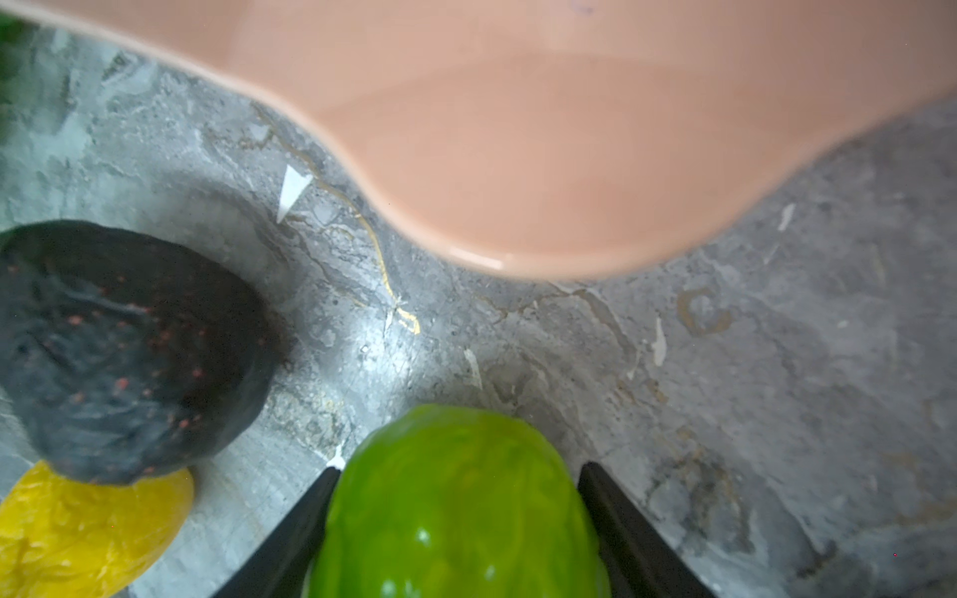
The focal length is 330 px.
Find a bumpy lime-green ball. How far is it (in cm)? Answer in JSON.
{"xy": [460, 516], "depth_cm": 6.6}
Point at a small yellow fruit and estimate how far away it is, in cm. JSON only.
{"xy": [84, 536], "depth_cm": 10.4}
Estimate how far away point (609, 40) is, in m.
0.082
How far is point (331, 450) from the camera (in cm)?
12.6
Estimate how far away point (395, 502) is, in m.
0.068
